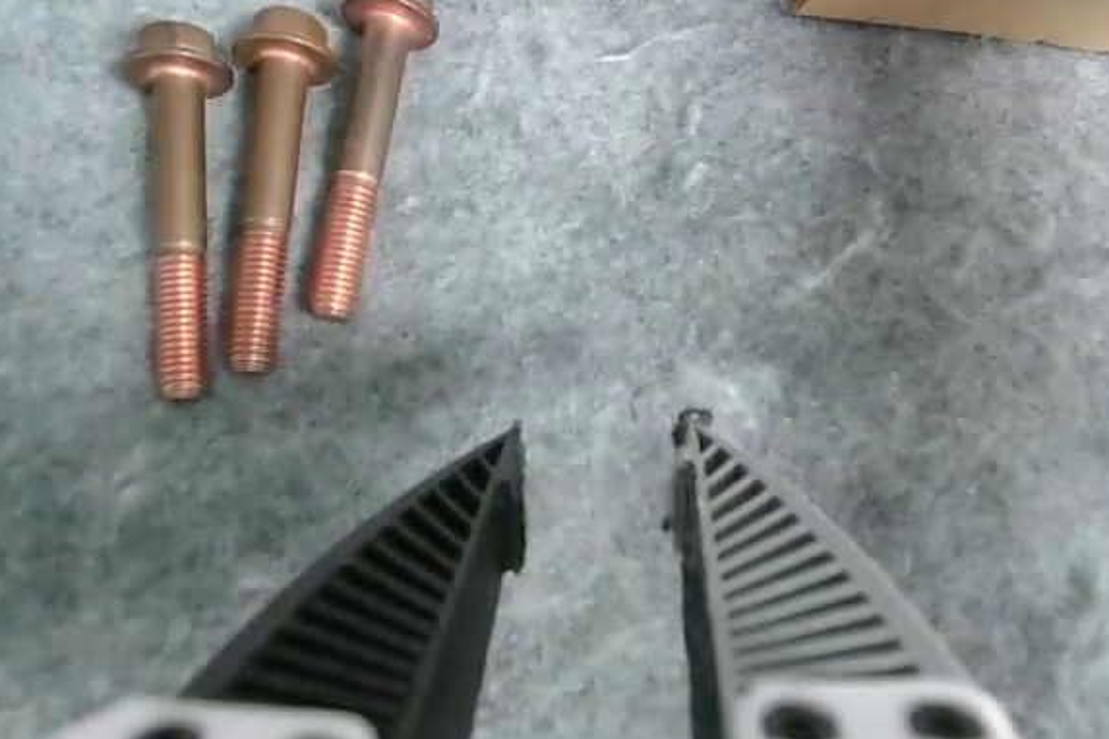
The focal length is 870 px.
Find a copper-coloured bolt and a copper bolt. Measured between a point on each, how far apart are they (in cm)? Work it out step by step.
Copper-coloured bolt: at (283, 45), depth ≈ 17.5 cm
Copper bolt: at (391, 4), depth ≈ 18.1 cm
Offset across the image ≈ 2.3 cm
Depth offset = 18.1 − 17.5 = 0.6 cm
Straight-line distance = √(offset across the image² + depth offset²) = √(2.3² + 0.6²) = 2.4 cm
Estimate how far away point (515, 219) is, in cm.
18.5
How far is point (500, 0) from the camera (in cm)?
20.1
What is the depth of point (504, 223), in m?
0.185
